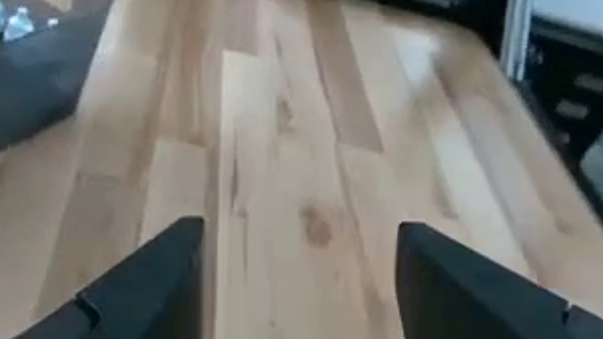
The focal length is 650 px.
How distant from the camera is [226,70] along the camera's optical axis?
1.673 ft

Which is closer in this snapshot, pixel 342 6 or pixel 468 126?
pixel 468 126

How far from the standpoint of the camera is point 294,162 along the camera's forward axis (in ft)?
1.478

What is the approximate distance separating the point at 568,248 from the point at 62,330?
0.477 meters

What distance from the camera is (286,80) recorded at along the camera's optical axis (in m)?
0.532

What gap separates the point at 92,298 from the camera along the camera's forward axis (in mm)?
74

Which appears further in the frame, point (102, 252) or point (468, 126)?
point (468, 126)

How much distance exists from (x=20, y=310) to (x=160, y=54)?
0.257 metres

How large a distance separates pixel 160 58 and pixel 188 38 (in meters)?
0.048

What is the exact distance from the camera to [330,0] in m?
0.696

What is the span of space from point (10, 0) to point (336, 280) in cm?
27.6

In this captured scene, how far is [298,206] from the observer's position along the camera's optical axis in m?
0.416

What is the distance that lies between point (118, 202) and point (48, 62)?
0.090m

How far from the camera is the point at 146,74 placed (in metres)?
0.469

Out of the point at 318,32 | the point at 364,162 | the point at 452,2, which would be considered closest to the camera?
the point at 364,162

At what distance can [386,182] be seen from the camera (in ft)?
1.542

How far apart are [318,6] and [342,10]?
0.093 feet

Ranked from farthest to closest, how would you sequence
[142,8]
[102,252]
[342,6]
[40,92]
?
[342,6]
[142,8]
[40,92]
[102,252]

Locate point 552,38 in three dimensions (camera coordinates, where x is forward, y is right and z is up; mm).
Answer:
(870, 329, 174)

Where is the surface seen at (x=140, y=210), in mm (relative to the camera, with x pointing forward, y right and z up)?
(364, -92, -23)

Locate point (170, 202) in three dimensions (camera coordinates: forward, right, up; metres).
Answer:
(0.378, -0.078, -0.019)

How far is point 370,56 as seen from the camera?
62.1cm
